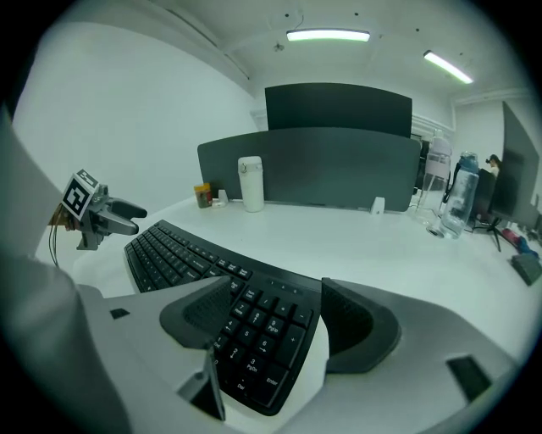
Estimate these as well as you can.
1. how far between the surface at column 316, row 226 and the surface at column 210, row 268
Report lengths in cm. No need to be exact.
The distance is about 26 centimeters.
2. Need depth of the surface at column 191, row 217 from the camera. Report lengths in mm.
The depth is 417 millimeters.
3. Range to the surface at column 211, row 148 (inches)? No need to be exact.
It's roughly 18 inches from the lens.
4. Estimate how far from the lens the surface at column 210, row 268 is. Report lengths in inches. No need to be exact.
Somewhere near 7 inches.
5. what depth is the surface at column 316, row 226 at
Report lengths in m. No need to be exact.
Roughly 0.32 meters from the viewpoint.
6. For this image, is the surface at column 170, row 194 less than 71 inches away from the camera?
yes
